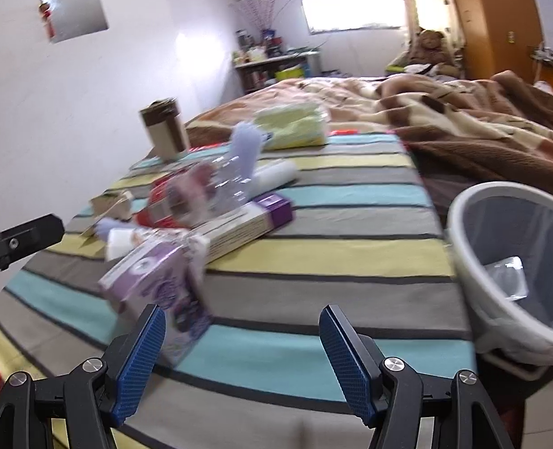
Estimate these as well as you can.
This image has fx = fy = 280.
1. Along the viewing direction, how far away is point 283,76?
around 221 centimeters
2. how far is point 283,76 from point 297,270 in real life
around 241 centimeters
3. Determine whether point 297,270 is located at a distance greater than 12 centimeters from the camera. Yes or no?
yes
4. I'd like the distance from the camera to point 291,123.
around 46 centimeters
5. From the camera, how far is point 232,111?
around 89 centimeters
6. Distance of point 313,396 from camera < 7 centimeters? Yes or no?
no
